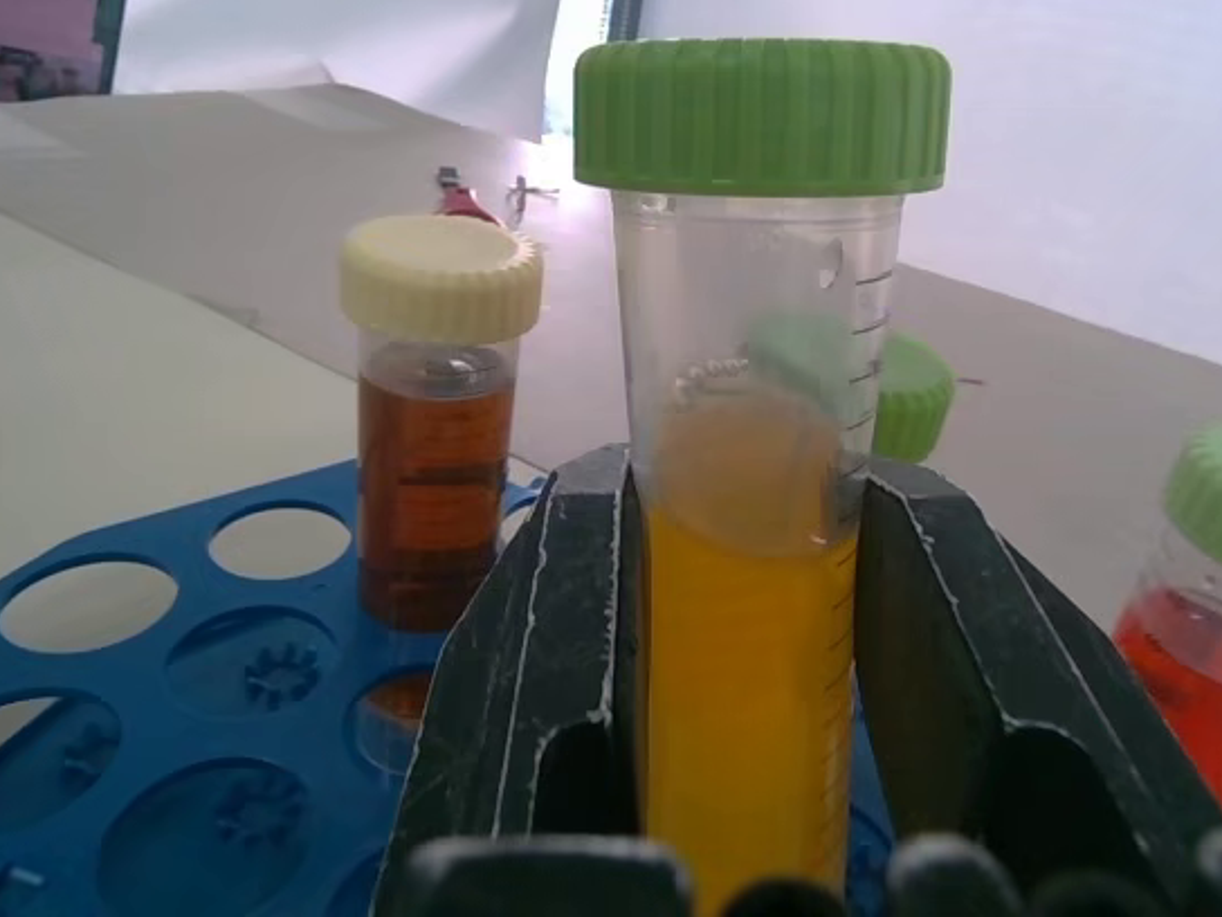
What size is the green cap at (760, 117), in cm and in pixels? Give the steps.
Real span ~ 3.2 cm
Edge pixels: (576, 117), (946, 117)
Apparent span = 946 - 576 = 370 px
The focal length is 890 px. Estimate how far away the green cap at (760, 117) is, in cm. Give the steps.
Distance = focal length * real span / apparent span = 890 * 3.2 / 370 = 7.7 cm
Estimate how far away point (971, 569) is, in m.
0.070
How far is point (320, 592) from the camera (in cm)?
17.5
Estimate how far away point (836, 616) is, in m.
0.088
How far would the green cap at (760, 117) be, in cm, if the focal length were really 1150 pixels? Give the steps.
Distance = focal length * real span / apparent span = 1150 * 3.2 / 370 = 9.9 cm
